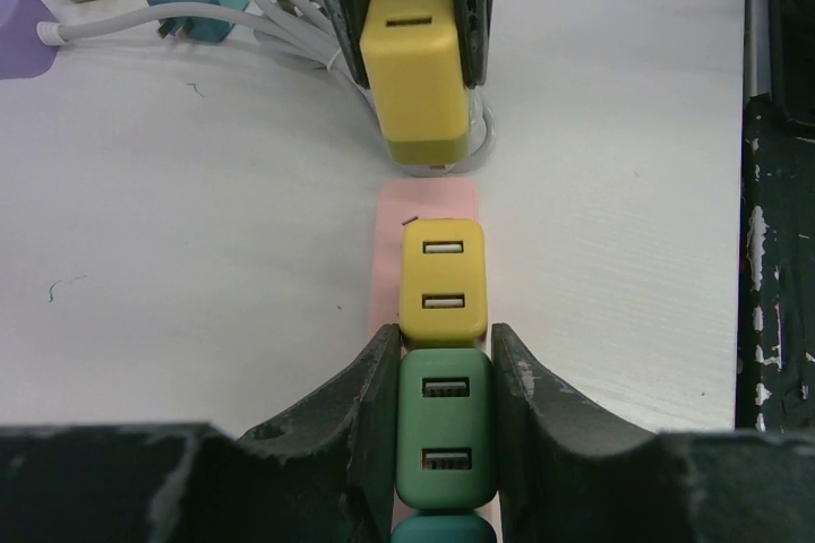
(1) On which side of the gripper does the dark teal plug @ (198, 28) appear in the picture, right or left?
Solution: left
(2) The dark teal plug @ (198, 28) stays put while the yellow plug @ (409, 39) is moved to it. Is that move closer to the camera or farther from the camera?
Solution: farther
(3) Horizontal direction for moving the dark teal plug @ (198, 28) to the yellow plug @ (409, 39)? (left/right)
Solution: right
